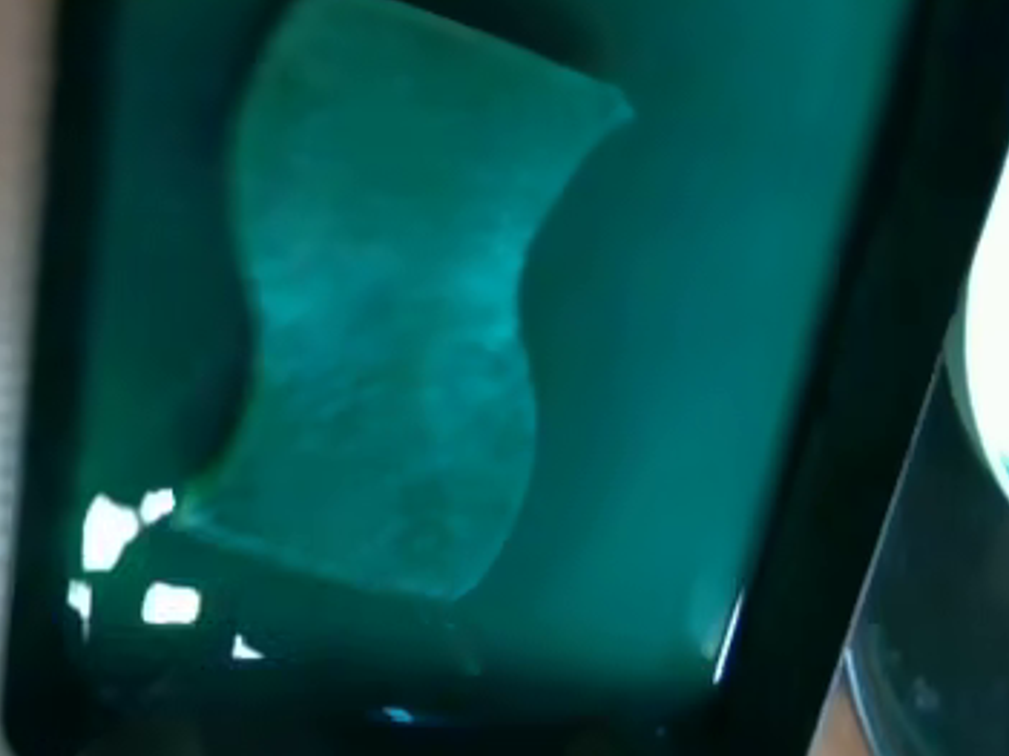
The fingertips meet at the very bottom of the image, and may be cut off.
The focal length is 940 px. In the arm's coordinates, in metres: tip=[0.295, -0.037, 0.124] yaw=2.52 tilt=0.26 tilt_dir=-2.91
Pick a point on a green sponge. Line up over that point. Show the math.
Green sponge: pixel (415, 136)
Spot straight below the gripper: (296, 445)
Gap right in the picture: about 0.022 m
Gap up in the picture: about 0.062 m
Picture right, in the arm's axes = (cos(yaw), sin(yaw)) = (cos(2.52), sin(2.52)) = (-0.813, 0.582)
Picture up, in the arm's axes = (-sin(yaw), cos(yaw)) = (-0.582, -0.813)
Move = gap right * picture right + gap up * picture up = 0.022 * (-0.813, 0.582) + 0.062 * (-0.582, -0.813) = (-0.054, -0.038) m
New position = tip + move = (0.295, -0.037) + (-0.054, -0.038) = (0.241, -0.075) m
Distance to move = sqrt((-0.054)^2 + (-0.038)^2) = 0.066 m
Lined up before moving (within 0.02 m)? 0.066 >= 0.02, so no
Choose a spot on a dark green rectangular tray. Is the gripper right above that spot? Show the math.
Dark green rectangular tray: pixel (803, 18)
Spot straight below the gripper: (296, 445)
Gap right in the picture: about 0.117 m
Gap up in the picture: about 0.090 m
Picture right, in the arm's axes = (cos(yaw), sin(yaw)) = (cos(2.52), sin(2.52)) = (-0.813, 0.582)
Picture up, in the arm's axes = (-sin(yaw), cos(yaw)) = (-0.582, -0.813)
Move = gap right * picture right + gap up * picture up = 0.117 * (-0.813, 0.582) + 0.090 * (-0.582, -0.813) = (-0.148, -0.005) m
New position = tip + move = (0.295, -0.037) + (-0.148, -0.005) = (0.147, -0.042) m
Distance to move = sqrt((-0.148)^2 + (-0.005)^2) = 0.148 m
Lined up (within 0.02 m)? 0.148 >= 0.02, so no
